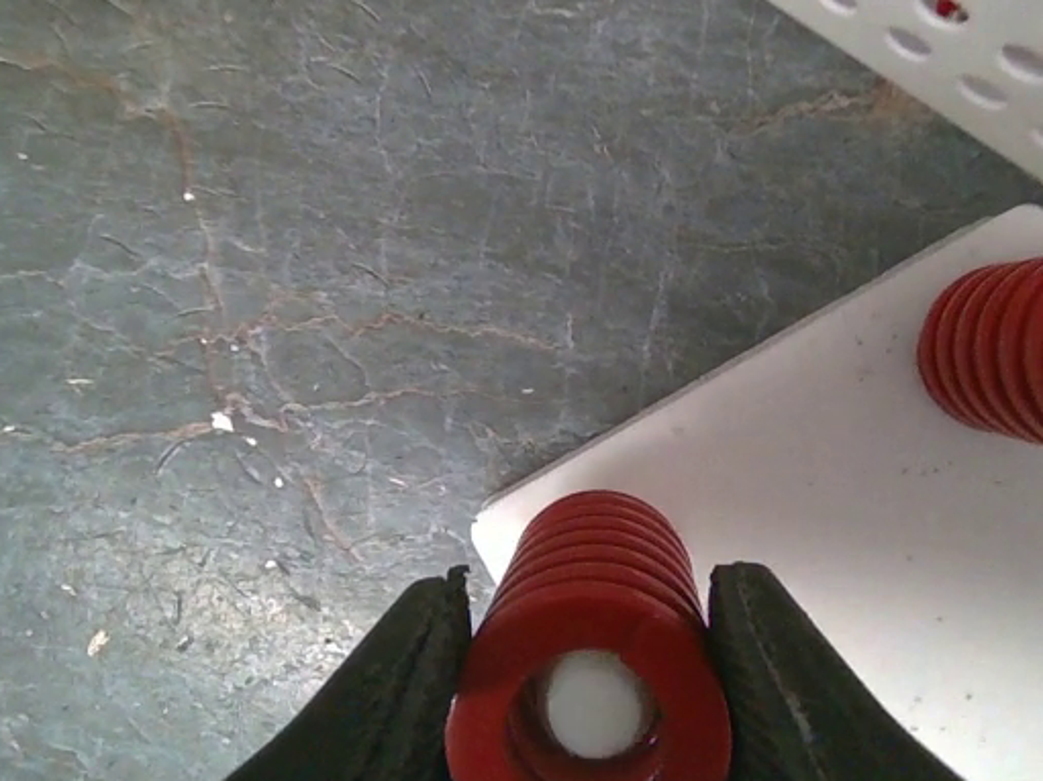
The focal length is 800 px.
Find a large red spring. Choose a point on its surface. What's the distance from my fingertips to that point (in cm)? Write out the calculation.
Where the fingertips would meet: at (571, 612), depth ≈ 9.6 cm
Large red spring: at (599, 578), depth ≈ 9.3 cm
Ahead = object depth − fingertip depth = 9.3 − 9.6 = -0.3 cm
Right of the fingertips ≈ 0.3 cm
Down from the fingertips ≈ -0.5 cm
Distance = √(ahead² + right² + down²) = √((-0.3)² + 0.3² + (-0.5)²) = 0.7 cm
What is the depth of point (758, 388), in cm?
14.3
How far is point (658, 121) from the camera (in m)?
0.158
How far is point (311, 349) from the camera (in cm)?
16.3
